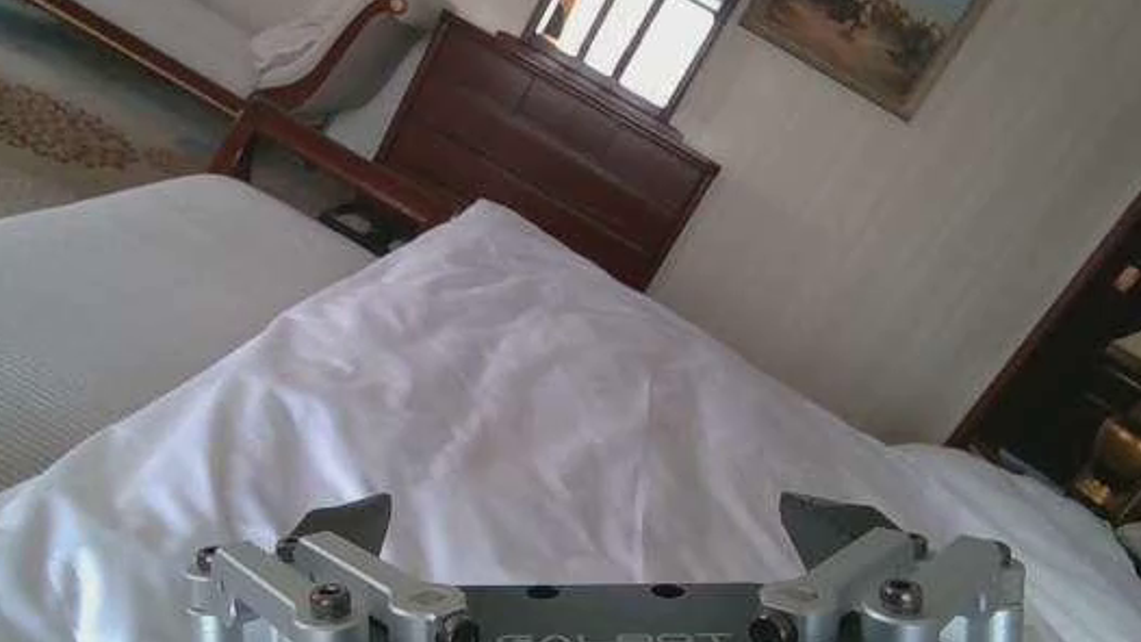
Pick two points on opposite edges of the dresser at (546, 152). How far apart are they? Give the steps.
Actual span ≈ 112.5 cm
Edge pixels: (412, 82), (682, 225)
Apparent span = √((682 - 412)² + (225 - 82)²) = 306 px
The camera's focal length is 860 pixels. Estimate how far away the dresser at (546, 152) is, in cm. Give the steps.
Depth = focal length × actual span / apparent span = 860 × 112.5 / 306 = 316.2 cm
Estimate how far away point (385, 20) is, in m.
2.881
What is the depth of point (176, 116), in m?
3.191
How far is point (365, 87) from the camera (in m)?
3.184
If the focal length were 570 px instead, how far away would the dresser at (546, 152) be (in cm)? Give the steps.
Depth = focal length × actual span / apparent span = 570 × 112.5 / 306 = 209.6 cm
